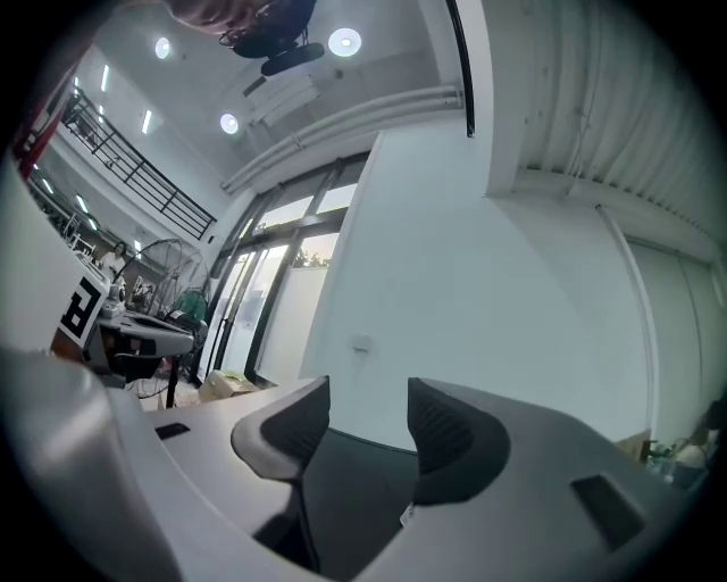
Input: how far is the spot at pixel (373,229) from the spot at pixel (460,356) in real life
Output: roughly 1.11 metres
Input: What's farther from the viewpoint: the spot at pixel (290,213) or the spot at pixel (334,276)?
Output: The spot at pixel (290,213) lies farther out.
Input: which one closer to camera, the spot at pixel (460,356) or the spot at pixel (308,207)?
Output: Should be the spot at pixel (460,356).
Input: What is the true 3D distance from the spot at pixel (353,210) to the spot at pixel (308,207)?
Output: approx 1.42 metres
